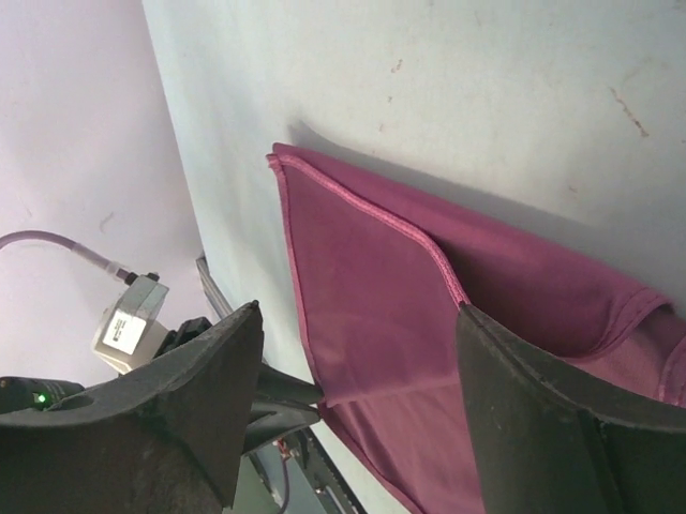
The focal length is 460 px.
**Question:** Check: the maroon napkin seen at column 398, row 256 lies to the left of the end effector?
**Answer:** No

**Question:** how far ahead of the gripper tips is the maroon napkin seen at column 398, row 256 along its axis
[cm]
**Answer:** Approximately 5.6 cm

